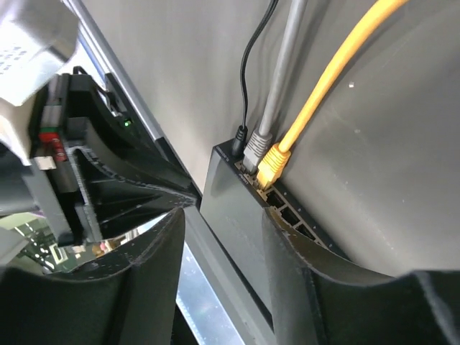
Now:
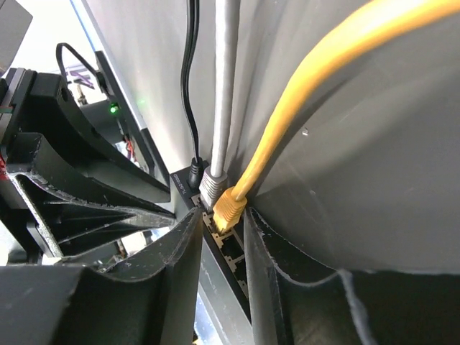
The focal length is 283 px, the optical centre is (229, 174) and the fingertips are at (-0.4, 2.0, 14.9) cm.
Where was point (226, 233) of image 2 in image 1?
[268, 189]
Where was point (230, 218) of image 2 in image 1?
[277, 169]
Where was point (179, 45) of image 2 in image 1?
[219, 43]
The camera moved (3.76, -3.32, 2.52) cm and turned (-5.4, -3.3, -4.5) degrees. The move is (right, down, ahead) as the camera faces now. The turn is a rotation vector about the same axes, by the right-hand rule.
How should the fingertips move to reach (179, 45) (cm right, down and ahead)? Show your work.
Match in image 1: (219, 43)
Lens distortion: small
With the camera's turn undone = (219, 43) rotated by (5.4, 3.3, 4.5) degrees = (247, 9)
Disparity in x = 247 − 179 = 68 px
Pixels from centre = 247 − 229 = 18 px
Depth = (focal length × move right − pixels from centre × move ahead) / disparity = (283 × 3.76 − 18 × 2.52) / 68 = (1064.08 − 45.36) / 68 = 1018.72 / 68 = 15.0 cm
Right of the camera = (x − centre x) × depth / focal length = (179 − 229) × 15.0 / 283 = -2.7 cm
Down from the camera = (y − centre y) × depth / focal length = (45 − 174) × 15.0 / 283 = -6.8 cm
Offset = (right, down, depth) − fingertips = (-2.7, -6.8, 15.0) − (-0.4, 2.0, 14.9) = (-2.3, -8.8, 0.1) cm
Between the fingers? no
